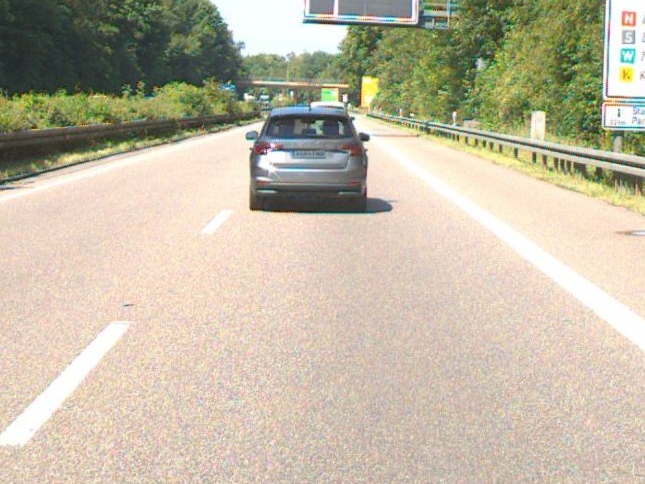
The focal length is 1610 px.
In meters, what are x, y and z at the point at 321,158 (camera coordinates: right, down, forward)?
(-0.01, -1.08, 21.78)

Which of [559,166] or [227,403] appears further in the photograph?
[559,166]

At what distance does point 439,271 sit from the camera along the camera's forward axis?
1482 centimetres

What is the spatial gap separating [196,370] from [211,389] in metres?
0.54

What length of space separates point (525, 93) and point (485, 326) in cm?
4749

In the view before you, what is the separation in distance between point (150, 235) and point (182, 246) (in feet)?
5.27

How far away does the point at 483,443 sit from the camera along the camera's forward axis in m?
7.37

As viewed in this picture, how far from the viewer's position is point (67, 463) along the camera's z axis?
22.9ft

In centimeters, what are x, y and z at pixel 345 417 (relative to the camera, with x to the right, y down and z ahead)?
(11, 82, 804)

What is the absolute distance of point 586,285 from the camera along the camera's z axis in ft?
45.3

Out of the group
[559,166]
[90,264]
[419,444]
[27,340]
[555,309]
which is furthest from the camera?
[559,166]

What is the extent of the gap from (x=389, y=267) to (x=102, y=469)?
8.42 m

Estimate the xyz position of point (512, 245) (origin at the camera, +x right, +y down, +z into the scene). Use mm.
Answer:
(2081, 31, 17668)

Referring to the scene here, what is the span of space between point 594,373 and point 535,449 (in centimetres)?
212

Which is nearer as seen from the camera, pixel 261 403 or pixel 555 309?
pixel 261 403

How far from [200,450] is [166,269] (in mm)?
7700

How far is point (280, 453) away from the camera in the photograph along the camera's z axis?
7134 mm

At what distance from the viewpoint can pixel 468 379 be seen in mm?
9058

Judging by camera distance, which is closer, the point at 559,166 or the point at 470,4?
the point at 559,166

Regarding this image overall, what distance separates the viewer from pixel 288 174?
21755mm

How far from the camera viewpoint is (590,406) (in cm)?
831

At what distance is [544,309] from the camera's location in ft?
39.9

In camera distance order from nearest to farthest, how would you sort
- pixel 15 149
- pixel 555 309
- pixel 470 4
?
pixel 555 309 → pixel 15 149 → pixel 470 4
